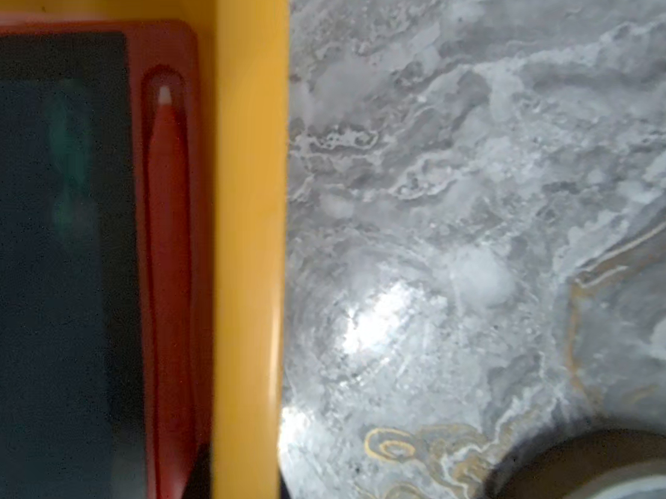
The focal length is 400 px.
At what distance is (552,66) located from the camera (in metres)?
0.133

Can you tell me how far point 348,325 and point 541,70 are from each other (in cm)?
8.8

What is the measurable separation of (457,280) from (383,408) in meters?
0.043

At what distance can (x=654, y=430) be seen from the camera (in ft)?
0.509

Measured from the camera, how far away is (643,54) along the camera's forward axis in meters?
0.139

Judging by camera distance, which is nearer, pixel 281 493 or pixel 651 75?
pixel 281 493

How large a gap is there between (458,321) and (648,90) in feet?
0.272

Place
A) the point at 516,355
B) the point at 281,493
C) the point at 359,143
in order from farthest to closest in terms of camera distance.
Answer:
the point at 516,355
the point at 359,143
the point at 281,493

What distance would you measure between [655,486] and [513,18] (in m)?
0.128

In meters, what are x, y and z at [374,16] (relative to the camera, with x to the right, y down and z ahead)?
(0.010, -0.061, 0.117)

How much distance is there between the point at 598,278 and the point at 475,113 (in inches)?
2.41

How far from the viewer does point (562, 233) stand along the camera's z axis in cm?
14.0

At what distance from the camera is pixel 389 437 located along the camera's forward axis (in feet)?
0.439

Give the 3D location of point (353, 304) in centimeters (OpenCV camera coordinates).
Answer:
(0.5, 1.5, 12.6)

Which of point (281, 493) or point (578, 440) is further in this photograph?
point (578, 440)

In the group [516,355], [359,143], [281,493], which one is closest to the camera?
[281,493]

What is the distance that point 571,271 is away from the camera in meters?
0.142

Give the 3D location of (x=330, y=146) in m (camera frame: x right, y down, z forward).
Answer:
(-0.002, -0.028, 0.118)

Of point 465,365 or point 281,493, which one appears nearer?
point 281,493

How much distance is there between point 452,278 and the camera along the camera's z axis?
13.3cm

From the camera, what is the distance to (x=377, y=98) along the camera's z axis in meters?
0.120

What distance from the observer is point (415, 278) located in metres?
0.130
